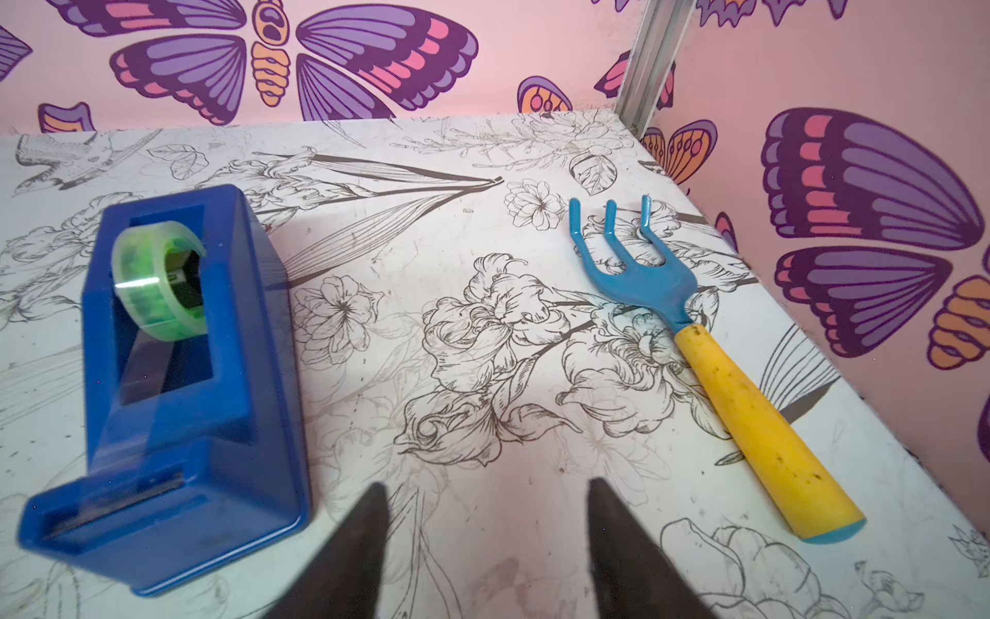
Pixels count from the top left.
Operator: how far from the garden fork seen at (750, 407) are the gripper tips right now
I need it in millimeters.
Robot: Distance is 148 millimeters.
Operator: In the wrist view, how should the gripper be shifted to sit in line with the tape dispenser seen at (247, 387), in millimeters?
Robot: Move 93 millimeters left and 2 millimeters up.
Operator: The tape dispenser seen at (247, 387): how far in front of the fingers, along the direction the hand points, in millimeters?
Robot: Estimated 43 millimeters.
